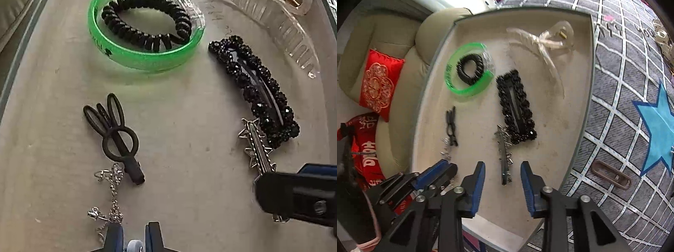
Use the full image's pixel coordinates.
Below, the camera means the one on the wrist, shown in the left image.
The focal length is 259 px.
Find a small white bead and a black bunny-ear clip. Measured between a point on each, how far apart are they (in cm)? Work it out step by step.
Small white bead: at (133, 248), depth ~ 12.9 cm
Black bunny-ear clip: at (116, 140), depth ~ 14.3 cm
Difference in the image plane ~ 5.8 cm
Depth difference = 14.3 - 12.9 = 1.4 cm
Straight-line distance = sqrt(difference in the image plane**2 + depth difference**2) = sqrt(5.8**2 + 1.4**2) = 6.0 cm
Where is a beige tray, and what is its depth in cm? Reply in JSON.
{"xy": [32, 112], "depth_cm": 14.6}
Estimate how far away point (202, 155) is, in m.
0.14
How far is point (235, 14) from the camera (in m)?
0.17
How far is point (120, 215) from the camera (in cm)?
13.8
